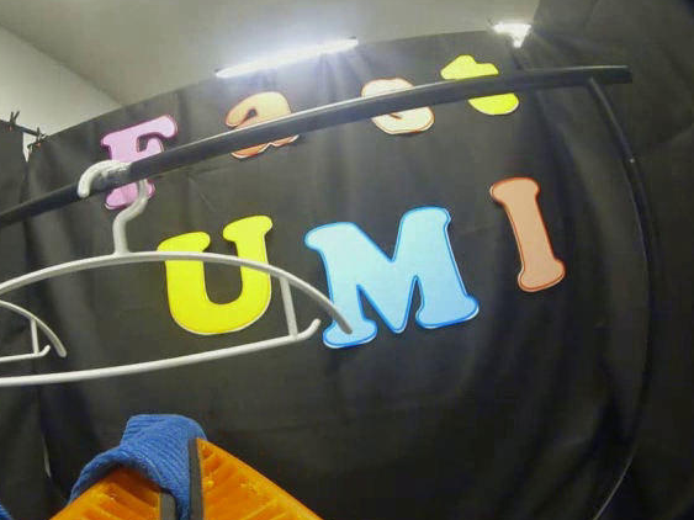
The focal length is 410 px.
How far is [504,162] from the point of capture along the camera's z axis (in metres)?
0.952

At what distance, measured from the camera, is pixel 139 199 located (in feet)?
0.930

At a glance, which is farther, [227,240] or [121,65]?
[121,65]

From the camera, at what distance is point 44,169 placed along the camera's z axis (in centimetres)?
107.4

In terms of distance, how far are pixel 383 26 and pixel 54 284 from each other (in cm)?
281.2

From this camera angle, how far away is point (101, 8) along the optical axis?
5.373 ft

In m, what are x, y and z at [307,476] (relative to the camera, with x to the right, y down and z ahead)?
(-0.038, 0.527, 0.750)

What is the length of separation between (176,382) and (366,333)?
1.470 feet

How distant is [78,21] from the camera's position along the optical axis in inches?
65.45

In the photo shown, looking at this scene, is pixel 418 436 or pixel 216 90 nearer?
pixel 418 436

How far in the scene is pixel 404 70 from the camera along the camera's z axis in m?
1.095

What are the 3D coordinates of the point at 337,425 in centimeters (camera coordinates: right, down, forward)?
(0.7, 39.0, 77.9)

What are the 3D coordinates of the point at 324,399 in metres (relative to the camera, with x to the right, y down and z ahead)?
(-0.027, 0.328, 0.792)

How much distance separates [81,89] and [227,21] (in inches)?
49.43

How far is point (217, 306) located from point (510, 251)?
27.65 inches

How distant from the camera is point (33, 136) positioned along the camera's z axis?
3.878 feet

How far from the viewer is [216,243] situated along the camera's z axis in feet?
3.173

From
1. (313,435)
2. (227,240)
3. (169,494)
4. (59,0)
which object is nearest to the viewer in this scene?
(169,494)

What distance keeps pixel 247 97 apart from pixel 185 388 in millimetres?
969

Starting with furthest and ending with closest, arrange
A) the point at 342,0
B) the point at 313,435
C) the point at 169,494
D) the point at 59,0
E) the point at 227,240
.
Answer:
1. the point at 342,0
2. the point at 59,0
3. the point at 227,240
4. the point at 313,435
5. the point at 169,494

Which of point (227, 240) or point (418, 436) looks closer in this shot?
point (418, 436)

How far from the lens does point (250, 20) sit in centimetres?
217.5

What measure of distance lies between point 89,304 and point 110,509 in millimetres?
987
